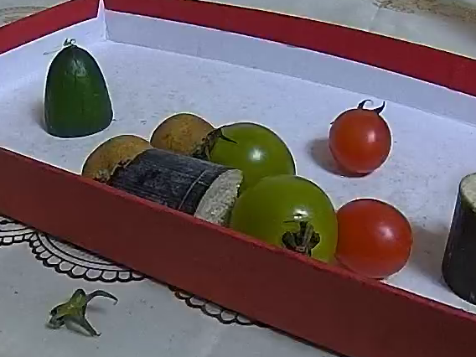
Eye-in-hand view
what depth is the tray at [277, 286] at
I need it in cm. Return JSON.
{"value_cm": 16.7}
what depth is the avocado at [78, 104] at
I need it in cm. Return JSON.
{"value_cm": 26.6}
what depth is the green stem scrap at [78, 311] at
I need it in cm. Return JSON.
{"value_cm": 19.0}
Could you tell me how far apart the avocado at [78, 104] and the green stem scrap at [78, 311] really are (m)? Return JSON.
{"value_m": 0.115}
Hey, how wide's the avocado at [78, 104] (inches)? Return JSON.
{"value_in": 1.2}
